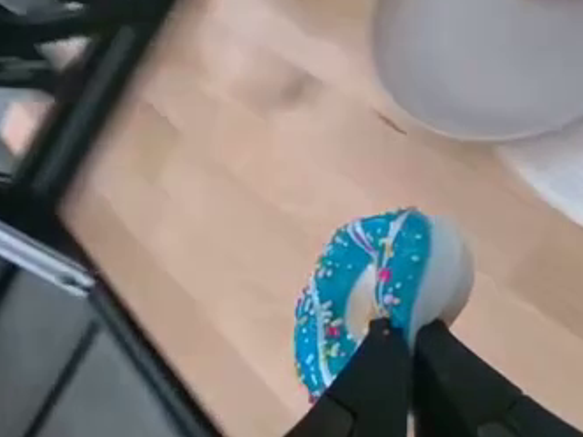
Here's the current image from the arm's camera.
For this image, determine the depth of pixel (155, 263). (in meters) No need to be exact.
0.48
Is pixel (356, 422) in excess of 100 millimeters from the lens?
no
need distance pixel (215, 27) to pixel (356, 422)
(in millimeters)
489
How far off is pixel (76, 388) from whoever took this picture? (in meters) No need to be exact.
0.50
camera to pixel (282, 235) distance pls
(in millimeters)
401
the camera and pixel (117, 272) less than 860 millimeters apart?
yes
